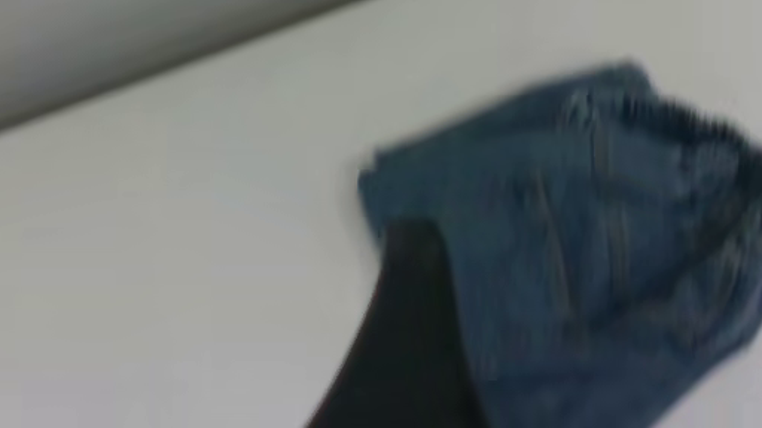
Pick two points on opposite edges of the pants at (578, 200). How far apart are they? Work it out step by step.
True size ≈ 22.3 cm
Edges: (514, 97), (693, 384)
Size in pixels = √((693 − 514)² + (384 − 97)²) = 338 px
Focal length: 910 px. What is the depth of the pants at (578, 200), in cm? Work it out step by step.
Distance from the camera = focal length × true size / size in pixels = 910 × 22.3 / 338 = 60.0 cm
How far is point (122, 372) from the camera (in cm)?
63.5
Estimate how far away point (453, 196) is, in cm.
63.5
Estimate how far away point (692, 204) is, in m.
0.592
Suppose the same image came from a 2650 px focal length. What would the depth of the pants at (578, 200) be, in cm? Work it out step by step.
Distance from the camera = focal length × true size / size in pixels = 2650 × 22.3 / 338 = 174.8 cm
